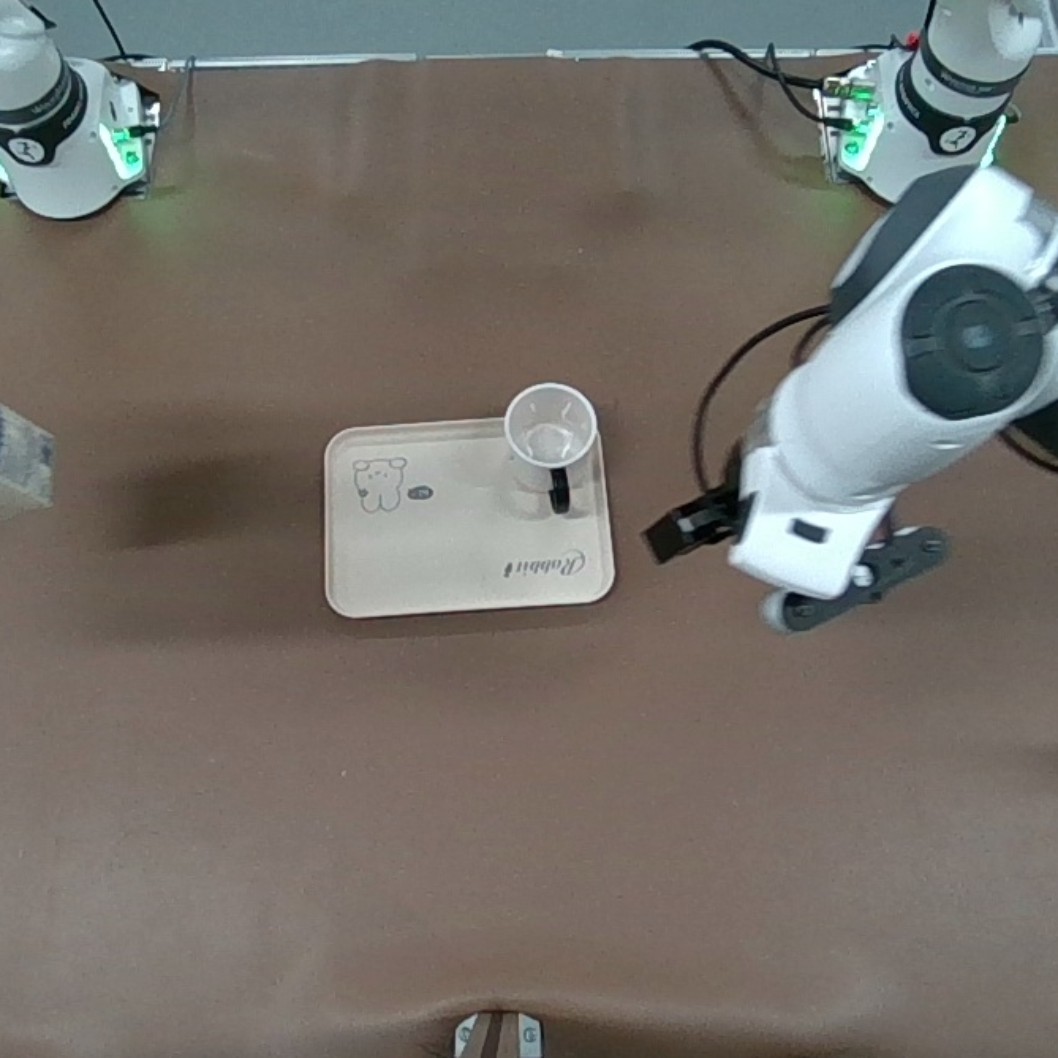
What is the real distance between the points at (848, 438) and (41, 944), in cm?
88.3
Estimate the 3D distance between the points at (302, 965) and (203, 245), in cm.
82.8
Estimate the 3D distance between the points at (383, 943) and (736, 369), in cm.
72.4
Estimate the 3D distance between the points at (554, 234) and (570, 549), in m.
0.397
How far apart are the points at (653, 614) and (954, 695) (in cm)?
31.3
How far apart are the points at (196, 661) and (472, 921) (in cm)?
38.3
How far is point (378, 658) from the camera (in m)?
1.084
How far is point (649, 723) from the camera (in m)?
1.055
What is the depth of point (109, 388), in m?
1.205
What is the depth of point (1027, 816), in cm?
101.9
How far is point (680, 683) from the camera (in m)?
1.065
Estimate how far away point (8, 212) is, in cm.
129.0
